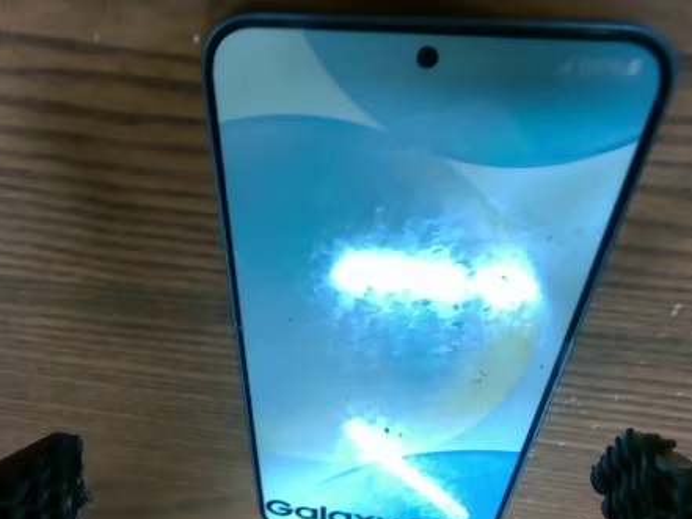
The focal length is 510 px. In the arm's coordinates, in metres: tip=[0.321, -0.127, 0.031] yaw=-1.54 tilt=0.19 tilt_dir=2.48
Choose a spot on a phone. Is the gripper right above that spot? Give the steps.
Phone: at (429, 141)
Where the gripper would land: (340, 353)
Error right in the image ~ 0.014 m
Error up in the image ~ 0.052 m
Image right, in the arm's axes = (cos(yaw), sin(yaw)) = (cos(-1.54), sin(-1.54)) = (0.031, -1.000)
Image up, in the arm's axes = (-sin(yaw), cos(yaw)) = (1.000, 0.031)
Move = error right * image right + error up * image up = 0.014 * (0.031, -1.000) + 0.052 * (1.000, 0.031) = (0.052, -0.012) m
New position = tip + move = (0.321, -0.127) + (0.052, -0.012) = (0.373, -0.139) m
Distance to move = sqrt(0.052**2 + (-0.012)**2) = 0.053 m
Lined up (within 0.02 m)? 0.053 >= 0.02, so no
